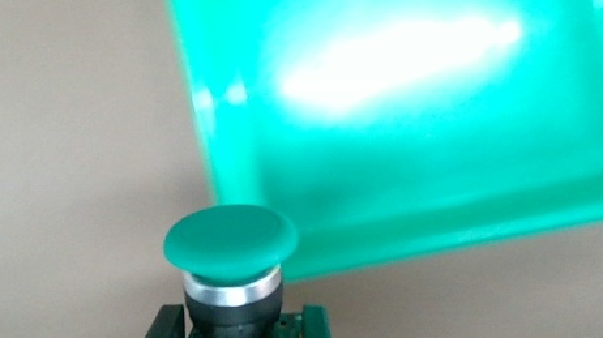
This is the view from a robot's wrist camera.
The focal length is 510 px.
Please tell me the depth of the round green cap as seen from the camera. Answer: About 147 mm.
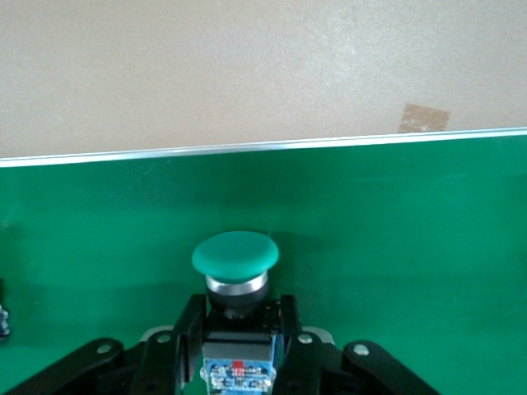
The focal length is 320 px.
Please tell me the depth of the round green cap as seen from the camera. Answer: About 141 mm.
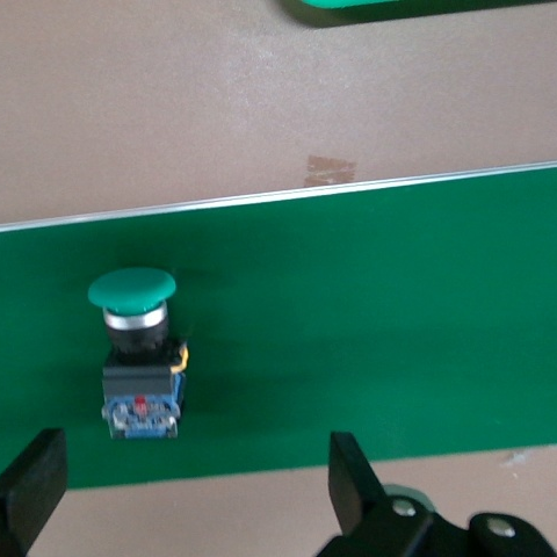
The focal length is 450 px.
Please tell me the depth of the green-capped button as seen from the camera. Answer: About 203 mm.
